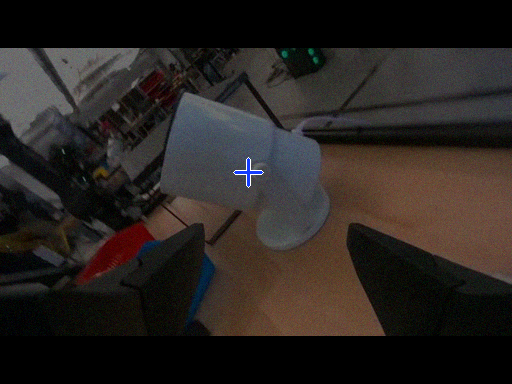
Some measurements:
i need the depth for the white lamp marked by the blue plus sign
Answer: 23.6 cm
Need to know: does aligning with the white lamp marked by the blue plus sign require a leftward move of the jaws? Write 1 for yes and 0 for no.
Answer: 1
